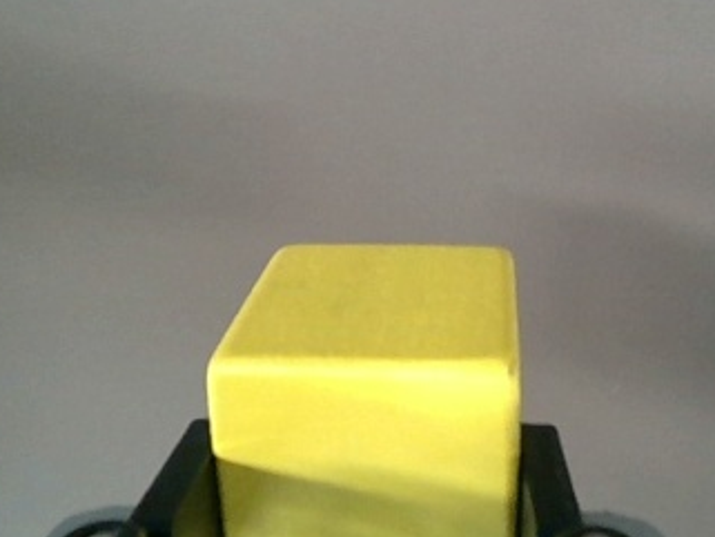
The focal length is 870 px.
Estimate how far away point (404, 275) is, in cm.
16.4
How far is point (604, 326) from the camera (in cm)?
37.9
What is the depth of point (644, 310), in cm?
37.4
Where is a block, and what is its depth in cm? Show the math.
Pixel: (364, 366)
Opposite edges: (213, 443), (520, 425)
Apparent size = sqrt((520 - 213)**2 + (443 - 425)**2) = 308 px
Physical size ~ 4.9 cm
Distance = focal length * physical size / apparent size = 870 * 4.9 / 308 = 13.8 cm
